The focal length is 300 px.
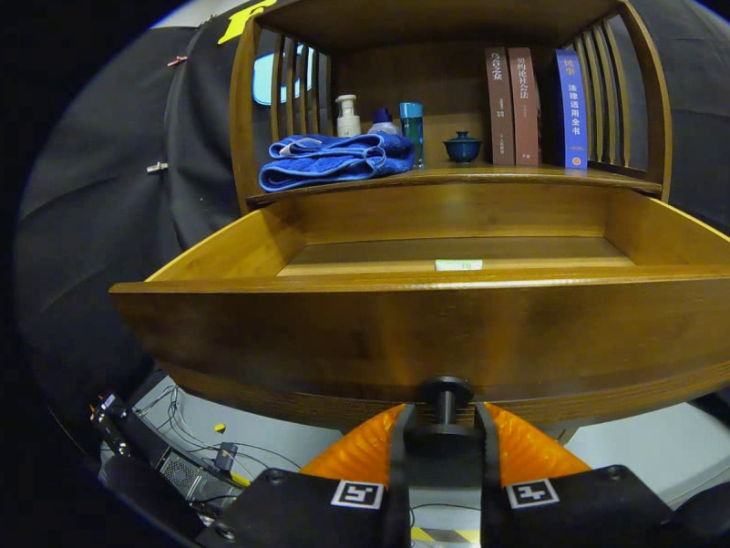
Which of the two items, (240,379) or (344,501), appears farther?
(240,379)

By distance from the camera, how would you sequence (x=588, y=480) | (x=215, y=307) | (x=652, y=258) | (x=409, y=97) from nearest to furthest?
(x=588, y=480) < (x=215, y=307) < (x=652, y=258) < (x=409, y=97)

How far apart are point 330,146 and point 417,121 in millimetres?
205

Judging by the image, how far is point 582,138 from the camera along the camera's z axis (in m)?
0.34

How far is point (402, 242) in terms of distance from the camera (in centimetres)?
42.7

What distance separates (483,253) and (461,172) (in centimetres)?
12.2

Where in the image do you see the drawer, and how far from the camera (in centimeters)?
(450,248), 38.4 centimeters

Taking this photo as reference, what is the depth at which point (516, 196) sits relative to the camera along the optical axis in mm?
350

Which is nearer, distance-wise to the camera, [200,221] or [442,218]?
[442,218]

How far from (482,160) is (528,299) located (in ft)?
1.78

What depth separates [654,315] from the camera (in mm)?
85

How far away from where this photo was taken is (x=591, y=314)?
0.10 metres

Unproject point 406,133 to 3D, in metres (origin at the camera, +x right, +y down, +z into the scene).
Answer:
(0.058, -0.286, 0.475)

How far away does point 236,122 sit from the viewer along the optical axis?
0.32 metres

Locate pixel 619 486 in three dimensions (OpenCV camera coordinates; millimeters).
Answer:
(60, 65, 35)

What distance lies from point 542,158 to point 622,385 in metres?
0.55

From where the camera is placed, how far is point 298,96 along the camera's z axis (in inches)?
18.41

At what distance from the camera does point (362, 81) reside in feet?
1.81
